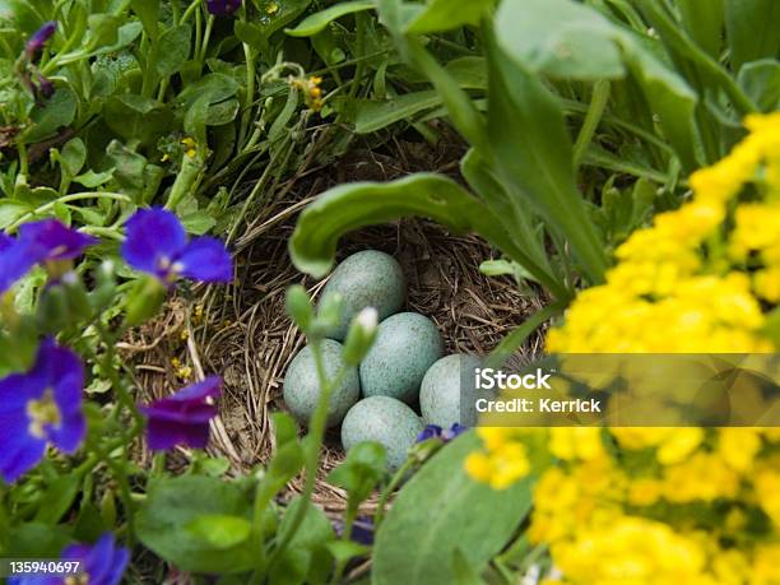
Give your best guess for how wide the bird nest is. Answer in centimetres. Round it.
around 12cm
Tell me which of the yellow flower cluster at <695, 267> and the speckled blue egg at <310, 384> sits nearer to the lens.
the yellow flower cluster
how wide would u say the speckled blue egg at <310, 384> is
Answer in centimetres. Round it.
around 2cm
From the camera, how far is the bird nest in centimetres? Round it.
around 45cm
